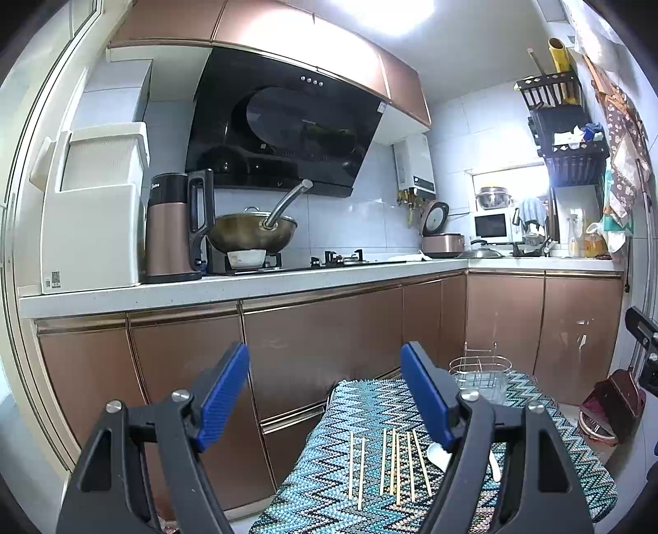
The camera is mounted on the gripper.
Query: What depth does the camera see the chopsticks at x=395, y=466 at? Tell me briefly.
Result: The range from the camera to the chopsticks at x=395, y=466 is 34.6 centimeters.
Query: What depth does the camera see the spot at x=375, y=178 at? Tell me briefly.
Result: The range from the camera to the spot at x=375, y=178 is 157.1 centimeters.
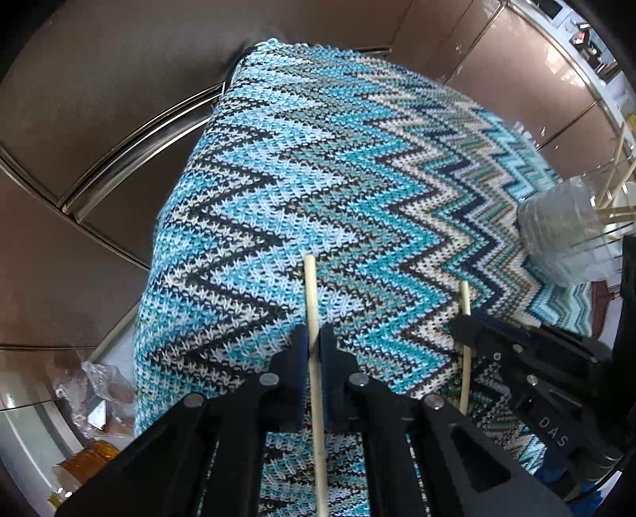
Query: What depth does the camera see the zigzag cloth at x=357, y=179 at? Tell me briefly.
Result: The range from the camera to the zigzag cloth at x=357, y=179 is 14.9 centimeters.
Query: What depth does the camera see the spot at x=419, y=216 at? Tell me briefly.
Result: The range from the camera to the spot at x=419, y=216 is 15.2 centimeters.
